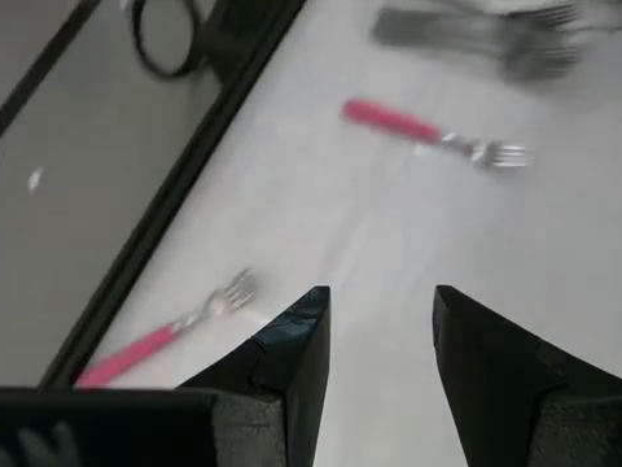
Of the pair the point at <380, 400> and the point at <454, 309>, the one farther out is the point at <380, 400>.
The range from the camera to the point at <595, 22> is 422 millimetres.
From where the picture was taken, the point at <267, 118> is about 433 millimetres away.
